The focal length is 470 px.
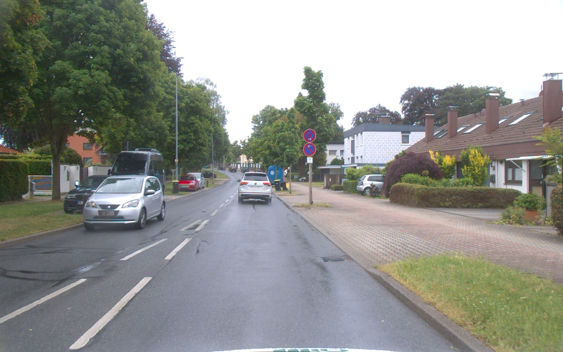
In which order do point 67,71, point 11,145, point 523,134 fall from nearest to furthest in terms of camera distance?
1. point 67,71
2. point 523,134
3. point 11,145

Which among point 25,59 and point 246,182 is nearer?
point 25,59

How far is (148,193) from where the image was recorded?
46.8ft

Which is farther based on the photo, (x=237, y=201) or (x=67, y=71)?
(x=237, y=201)

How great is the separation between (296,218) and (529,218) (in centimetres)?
736

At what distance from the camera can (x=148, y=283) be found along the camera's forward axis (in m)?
6.75

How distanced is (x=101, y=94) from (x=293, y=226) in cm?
1138

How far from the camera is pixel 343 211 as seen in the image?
18498mm

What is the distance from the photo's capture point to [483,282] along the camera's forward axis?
5.91m

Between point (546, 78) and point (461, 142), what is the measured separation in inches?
313

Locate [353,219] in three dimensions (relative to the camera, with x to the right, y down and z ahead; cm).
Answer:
(215, 143, 1517)

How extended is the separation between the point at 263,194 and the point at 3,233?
47.3 feet

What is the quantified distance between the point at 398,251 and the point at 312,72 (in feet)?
52.1

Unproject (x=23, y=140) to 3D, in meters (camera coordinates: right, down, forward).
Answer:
(-33.76, -4.06, 60.84)

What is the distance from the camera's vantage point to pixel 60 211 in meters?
17.8

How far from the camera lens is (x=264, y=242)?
1070cm

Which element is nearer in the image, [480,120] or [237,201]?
[237,201]

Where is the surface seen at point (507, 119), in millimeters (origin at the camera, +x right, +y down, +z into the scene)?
(13876, -3215, 29637)

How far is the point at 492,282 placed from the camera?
19.3 ft

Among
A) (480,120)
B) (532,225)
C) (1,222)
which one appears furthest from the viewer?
(480,120)

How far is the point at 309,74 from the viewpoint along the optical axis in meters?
23.7

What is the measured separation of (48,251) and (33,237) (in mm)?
1877

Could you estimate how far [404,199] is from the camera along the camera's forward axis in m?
23.6
